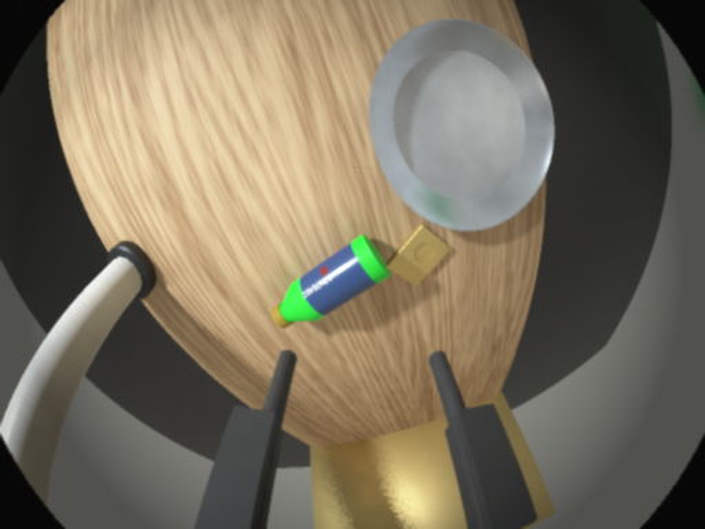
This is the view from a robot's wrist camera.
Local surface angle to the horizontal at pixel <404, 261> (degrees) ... 1°
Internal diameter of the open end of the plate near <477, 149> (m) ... 0.23 m
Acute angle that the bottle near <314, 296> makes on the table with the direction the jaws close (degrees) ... 36°
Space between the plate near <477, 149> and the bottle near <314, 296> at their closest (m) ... 0.05 m
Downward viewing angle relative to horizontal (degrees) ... 58°
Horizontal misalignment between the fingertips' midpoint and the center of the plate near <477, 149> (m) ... 0.20 m
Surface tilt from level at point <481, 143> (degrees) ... 0°
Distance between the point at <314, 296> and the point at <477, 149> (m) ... 0.24 m
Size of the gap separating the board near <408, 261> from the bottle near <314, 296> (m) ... 0.01 m
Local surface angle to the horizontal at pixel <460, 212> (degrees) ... 42°
